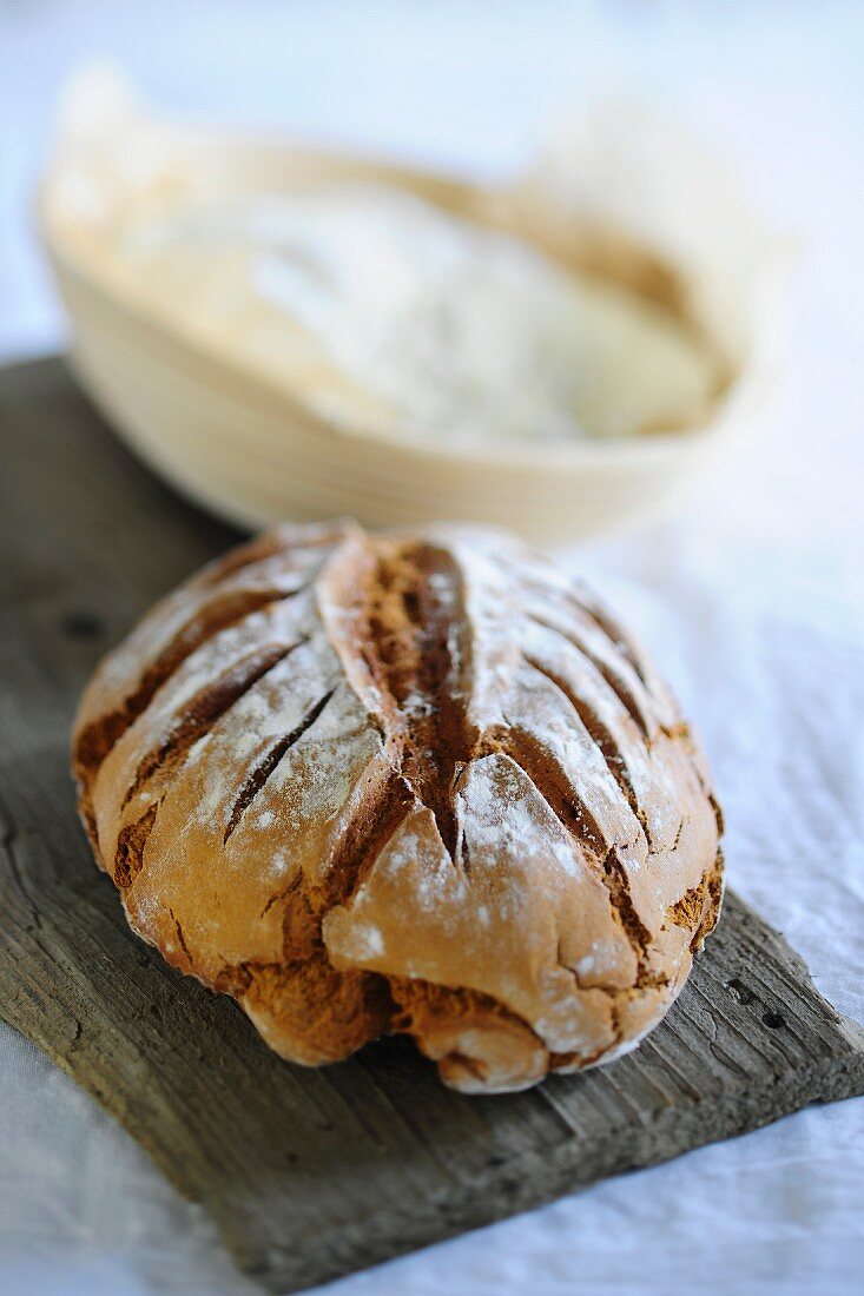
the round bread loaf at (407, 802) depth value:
0.61 m
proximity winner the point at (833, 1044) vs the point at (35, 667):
the point at (833, 1044)
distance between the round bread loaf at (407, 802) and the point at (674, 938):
0.09 m
